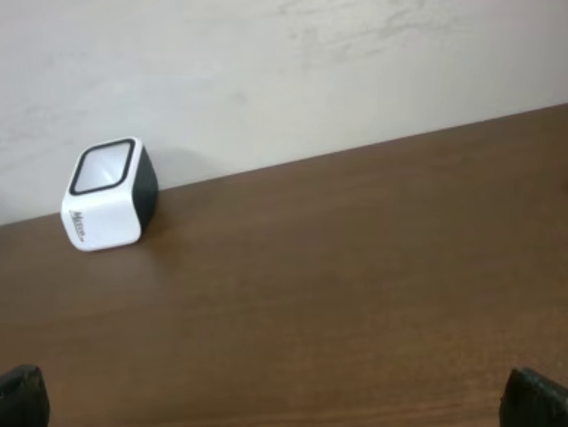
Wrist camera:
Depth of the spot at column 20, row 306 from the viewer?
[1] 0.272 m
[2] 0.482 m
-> 2
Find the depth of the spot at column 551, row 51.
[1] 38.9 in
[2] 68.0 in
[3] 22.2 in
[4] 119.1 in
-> 3
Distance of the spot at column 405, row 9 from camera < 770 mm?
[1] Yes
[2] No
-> 1
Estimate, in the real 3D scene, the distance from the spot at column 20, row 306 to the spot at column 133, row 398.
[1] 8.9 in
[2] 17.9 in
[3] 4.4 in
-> 1
